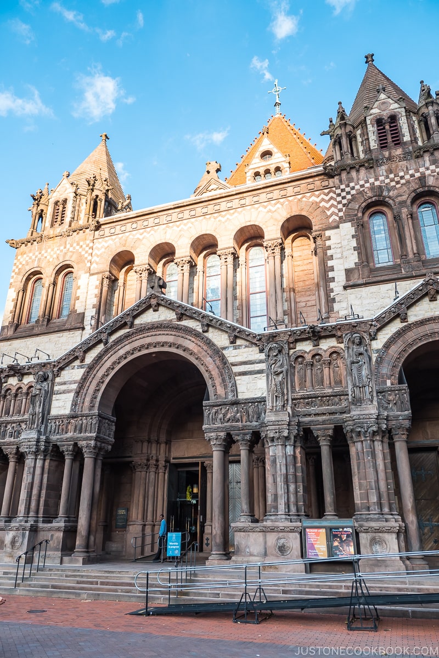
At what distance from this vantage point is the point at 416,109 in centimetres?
2606

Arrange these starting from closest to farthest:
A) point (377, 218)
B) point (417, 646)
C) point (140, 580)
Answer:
point (417, 646) → point (140, 580) → point (377, 218)

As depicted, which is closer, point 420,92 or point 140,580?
point 140,580

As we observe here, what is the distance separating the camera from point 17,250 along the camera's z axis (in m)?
31.7

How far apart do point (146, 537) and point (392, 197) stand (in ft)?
63.4

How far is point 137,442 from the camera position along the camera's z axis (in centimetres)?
2303

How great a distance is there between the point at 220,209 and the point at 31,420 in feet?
48.6

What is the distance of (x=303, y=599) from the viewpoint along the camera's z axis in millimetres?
12125

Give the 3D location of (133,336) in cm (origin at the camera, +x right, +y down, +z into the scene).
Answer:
(-354, 33, 2053)

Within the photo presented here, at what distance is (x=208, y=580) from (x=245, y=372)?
281 inches

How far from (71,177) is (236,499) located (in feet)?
79.6

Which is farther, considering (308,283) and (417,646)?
(308,283)

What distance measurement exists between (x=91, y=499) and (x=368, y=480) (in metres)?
10.3

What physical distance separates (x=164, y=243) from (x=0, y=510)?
15.7m

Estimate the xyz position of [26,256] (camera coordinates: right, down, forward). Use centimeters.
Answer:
(-1206, -455, 3112)

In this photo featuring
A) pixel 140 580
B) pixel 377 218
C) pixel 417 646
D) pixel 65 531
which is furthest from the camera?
pixel 377 218

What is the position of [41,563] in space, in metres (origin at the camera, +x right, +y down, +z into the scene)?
(-6.51, 8.63, 18.27)

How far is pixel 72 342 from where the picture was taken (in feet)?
88.5

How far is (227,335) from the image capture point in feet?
63.0

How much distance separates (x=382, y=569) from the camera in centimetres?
1423

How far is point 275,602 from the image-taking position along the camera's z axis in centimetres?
1084

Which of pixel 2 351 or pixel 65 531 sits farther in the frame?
pixel 2 351

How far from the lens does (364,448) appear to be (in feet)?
52.7
